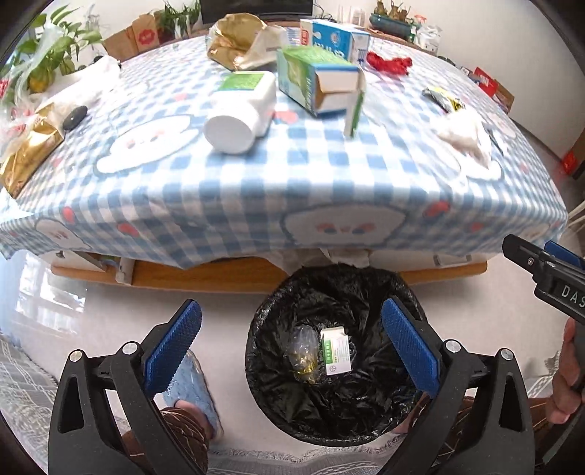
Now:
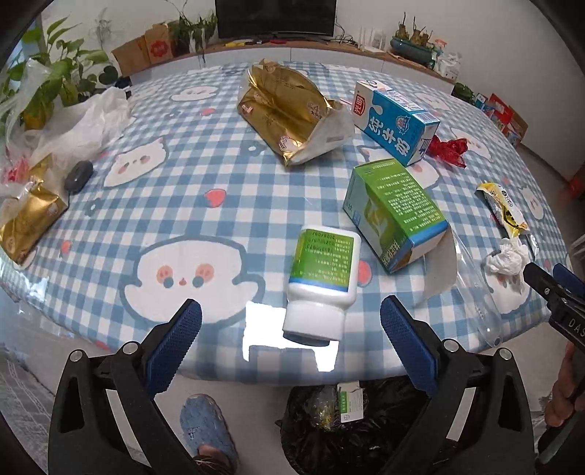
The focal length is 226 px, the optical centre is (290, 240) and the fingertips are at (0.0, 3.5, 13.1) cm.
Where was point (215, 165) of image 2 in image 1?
[183, 83]
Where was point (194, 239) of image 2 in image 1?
[158, 119]
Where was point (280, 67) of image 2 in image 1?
[237, 15]
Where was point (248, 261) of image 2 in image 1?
[194, 120]
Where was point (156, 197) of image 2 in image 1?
[136, 108]
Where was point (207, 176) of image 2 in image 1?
[176, 89]
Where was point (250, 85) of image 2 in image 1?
[216, 35]
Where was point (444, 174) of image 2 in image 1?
[387, 80]
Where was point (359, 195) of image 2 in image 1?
[283, 65]
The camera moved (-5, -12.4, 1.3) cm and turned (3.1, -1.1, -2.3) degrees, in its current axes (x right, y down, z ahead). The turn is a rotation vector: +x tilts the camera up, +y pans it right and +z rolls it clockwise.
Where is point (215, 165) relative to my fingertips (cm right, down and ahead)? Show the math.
In image 1: (183, 83)
Lens distortion: too large to triangulate
Depth ≈ 22.6 cm
Right of the camera ≈ -8.2 cm
Down from the camera ≈ -8.1 cm
Offset = (right, down, depth) - fingertips = (-8.2, -8.1, 22.6) - (0.0, 3.5, 13.1) = (-8.2, -11.6, 9.5) cm
If I closed now, would that point be between the fingertips? no
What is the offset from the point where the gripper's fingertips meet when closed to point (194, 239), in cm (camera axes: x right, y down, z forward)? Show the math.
In image 1: (158, 119)
Lens distortion: too large to triangulate
Depth ≈ 18.1 cm
Right of the camera ≈ -8.2 cm
Down from the camera ≈ 0.0 cm
Offset = (right, down, depth) - fingertips = (-8.2, 0.0, 18.1) - (0.0, 3.5, 13.1) = (-8.2, -3.5, 5.0) cm
If I closed now, would that point be between the fingertips? no
